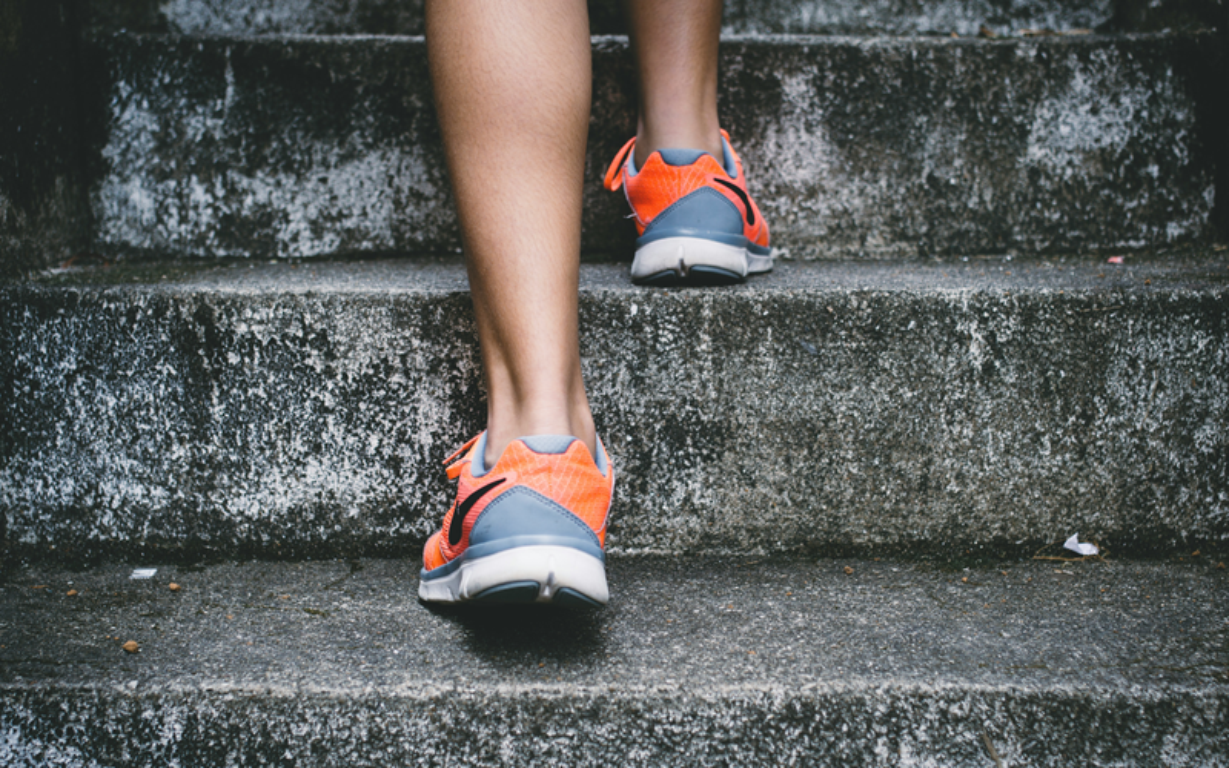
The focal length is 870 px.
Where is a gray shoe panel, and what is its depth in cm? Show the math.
Position in the image: (529, 523)
Edges: (475, 521), (596, 535)
Apparent span = √((596 - 475)² + (535 - 521)²) = 122 px
Physical span ≈ 6.1 cm
Depth = focal length · physical span / apparent span = 870 · 6.1 / 122 = 43.5 cm
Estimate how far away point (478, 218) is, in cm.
46.8
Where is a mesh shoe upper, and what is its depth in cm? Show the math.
Position in the image: (523, 472)
Edges: (427, 541), (610, 467)
Apparent span = √((610 - 427)² + (541 - 467)²) = 197 px
Physical span ≈ 10.2 cm
Depth = focal length · physical span / apparent span = 870 · 10.2 / 197 = 45.0 cm
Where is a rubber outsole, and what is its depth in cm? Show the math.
Position in the image: (523, 579)
Edges: (418, 584), (604, 575)
Apparent span = √((604 - 418)² + (584 - 575)²) = 186 px
Physical span ≈ 9.1 cm
Depth = focal length · physical span / apparent span = 870 · 9.1 / 186 = 42.6 cm
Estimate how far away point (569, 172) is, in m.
0.483
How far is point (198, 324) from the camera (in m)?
0.542
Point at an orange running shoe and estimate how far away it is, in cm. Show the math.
Position in the image: (523, 526)
Edges: (418, 595), (612, 469)
Apparent span = √((612 - 418)² + (595 - 469)²) = 231 px
Physical span ≈ 11.7 cm
Depth = focal length · physical span / apparent span = 870 · 11.7 / 231 = 44.1 cm
